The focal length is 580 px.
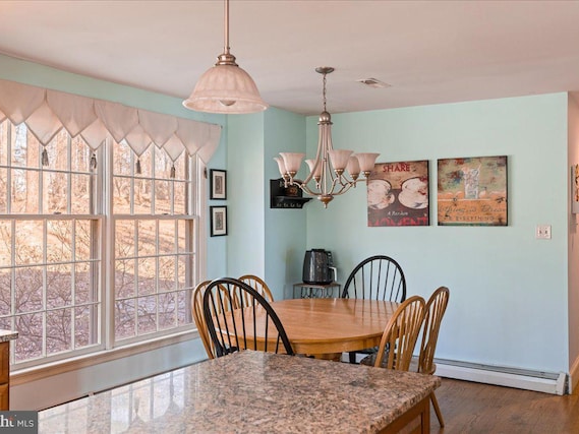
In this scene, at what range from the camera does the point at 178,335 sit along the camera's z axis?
15.1ft

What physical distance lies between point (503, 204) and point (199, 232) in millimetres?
2446

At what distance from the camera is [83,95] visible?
3.86 metres

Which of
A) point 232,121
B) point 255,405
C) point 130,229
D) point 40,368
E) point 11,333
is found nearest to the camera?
point 255,405

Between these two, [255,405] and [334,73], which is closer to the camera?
[255,405]

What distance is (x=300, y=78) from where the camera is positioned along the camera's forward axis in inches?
155

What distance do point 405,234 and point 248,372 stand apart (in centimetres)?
354

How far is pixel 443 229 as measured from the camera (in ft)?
15.9

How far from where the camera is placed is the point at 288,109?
511 cm

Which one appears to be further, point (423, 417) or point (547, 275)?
point (547, 275)

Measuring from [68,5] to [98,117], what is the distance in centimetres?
137

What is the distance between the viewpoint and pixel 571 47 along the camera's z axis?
3184 millimetres

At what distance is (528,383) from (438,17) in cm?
291

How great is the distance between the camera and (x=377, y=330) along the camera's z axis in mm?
2987

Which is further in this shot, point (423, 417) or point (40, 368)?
point (40, 368)

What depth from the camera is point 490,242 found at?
4.64 m

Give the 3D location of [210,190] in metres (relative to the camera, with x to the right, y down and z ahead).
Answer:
(-0.66, -0.22, 4.86)

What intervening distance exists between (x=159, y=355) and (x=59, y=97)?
202 cm

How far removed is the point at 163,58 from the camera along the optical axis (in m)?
3.44

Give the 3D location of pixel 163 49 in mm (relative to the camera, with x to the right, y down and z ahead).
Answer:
(-707, -942, 3252)

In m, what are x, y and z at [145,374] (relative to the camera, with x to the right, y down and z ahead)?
(-1.07, 1.17, 4.30)

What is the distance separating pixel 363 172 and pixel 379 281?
1.44 metres

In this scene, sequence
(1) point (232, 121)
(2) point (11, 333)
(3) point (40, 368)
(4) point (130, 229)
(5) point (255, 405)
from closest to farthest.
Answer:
(5) point (255, 405) → (2) point (11, 333) → (3) point (40, 368) → (4) point (130, 229) → (1) point (232, 121)
